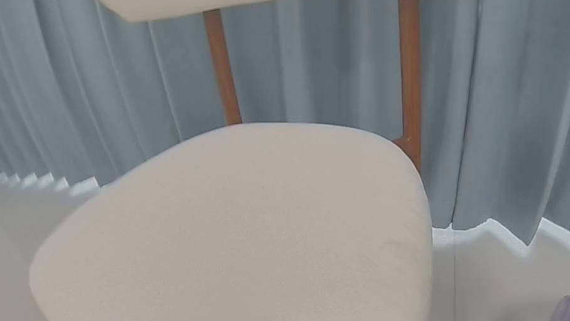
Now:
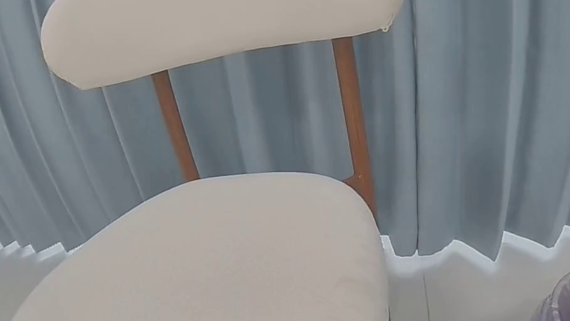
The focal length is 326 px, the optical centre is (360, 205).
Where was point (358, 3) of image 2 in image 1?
out of view
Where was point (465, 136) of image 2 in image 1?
[517, 113]
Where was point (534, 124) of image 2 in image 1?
out of view
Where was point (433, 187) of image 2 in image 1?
[477, 161]
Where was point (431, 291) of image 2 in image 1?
[460, 267]
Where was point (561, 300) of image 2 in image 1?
out of view
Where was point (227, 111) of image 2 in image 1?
[275, 59]
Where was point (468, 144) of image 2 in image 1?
[519, 122]
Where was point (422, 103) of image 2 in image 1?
[479, 73]
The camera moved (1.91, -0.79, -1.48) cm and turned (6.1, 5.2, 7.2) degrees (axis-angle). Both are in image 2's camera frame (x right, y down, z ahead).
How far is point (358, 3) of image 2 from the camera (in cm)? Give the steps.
Same point in image 1: out of view, so can't triangulate
Depth: about 29.5 cm
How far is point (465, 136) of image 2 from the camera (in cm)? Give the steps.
Same point in image 1: (517, 113)
Lens distortion: too large to triangulate
Depth: about 75.0 cm
